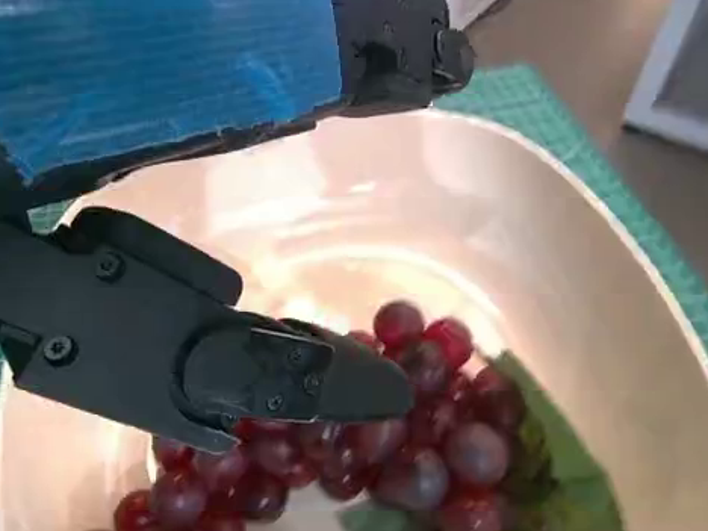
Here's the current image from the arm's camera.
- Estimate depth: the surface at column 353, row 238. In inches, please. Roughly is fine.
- The surface at column 353, row 238 sits about 12 inches away.
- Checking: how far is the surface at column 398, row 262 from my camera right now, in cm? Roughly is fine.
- I'd estimate 30 centimetres.
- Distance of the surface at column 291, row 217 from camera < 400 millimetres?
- Yes.
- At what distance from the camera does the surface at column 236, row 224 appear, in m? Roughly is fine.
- Estimated at 0.29 metres.
